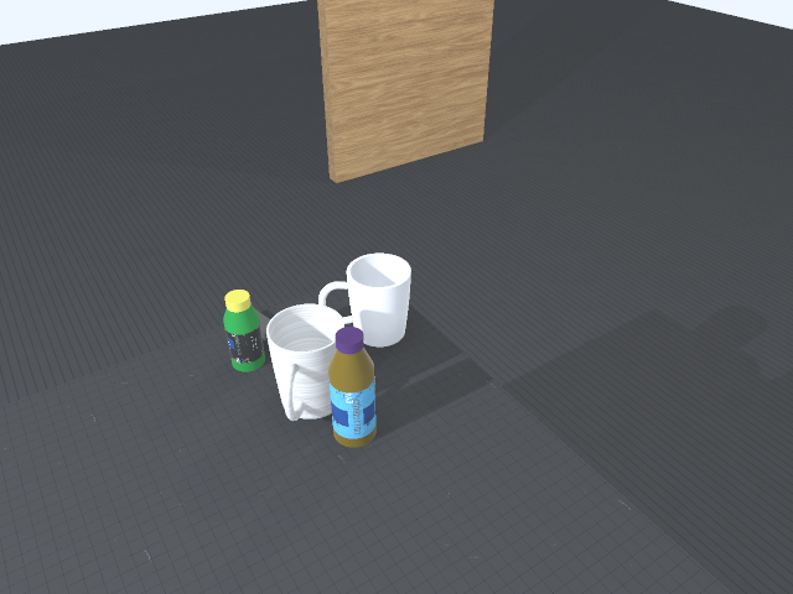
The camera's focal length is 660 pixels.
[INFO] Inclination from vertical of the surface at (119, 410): 90 deg
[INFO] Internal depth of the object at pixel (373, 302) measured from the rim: 9.6 cm
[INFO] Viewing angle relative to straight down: 54 deg
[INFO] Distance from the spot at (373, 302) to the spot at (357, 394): 17.0 cm
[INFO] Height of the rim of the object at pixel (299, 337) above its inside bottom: 10.7 cm
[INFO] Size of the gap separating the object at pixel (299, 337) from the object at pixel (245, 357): 4.8 cm
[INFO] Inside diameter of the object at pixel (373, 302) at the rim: 7.5 cm
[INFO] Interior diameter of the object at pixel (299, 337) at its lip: 8.5 cm
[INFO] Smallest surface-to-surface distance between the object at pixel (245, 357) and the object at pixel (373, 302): 8.3 cm
